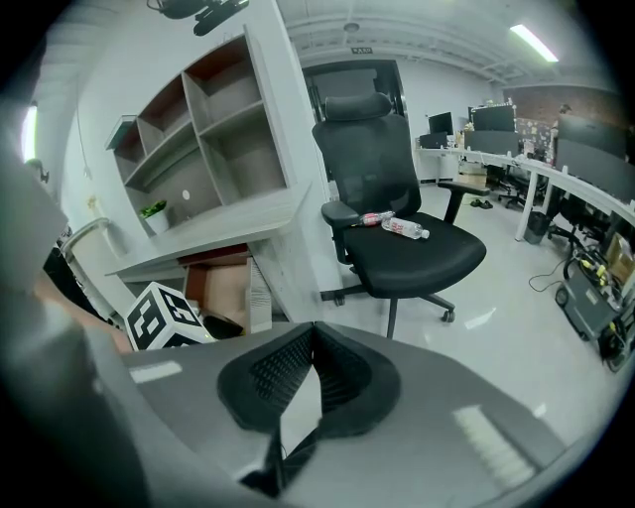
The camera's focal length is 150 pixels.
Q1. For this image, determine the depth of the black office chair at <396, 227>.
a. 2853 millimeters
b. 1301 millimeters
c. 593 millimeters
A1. c. 593 millimeters

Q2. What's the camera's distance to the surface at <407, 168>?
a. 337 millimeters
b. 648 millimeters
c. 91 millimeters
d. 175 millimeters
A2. b. 648 millimeters

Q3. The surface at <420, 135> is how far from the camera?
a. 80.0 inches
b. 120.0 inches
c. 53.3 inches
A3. a. 80.0 inches

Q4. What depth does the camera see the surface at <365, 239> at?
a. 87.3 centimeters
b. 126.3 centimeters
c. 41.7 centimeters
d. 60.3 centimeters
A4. d. 60.3 centimeters

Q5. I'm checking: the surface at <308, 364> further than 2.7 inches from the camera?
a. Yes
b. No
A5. a. Yes

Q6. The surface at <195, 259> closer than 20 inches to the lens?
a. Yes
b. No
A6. a. Yes

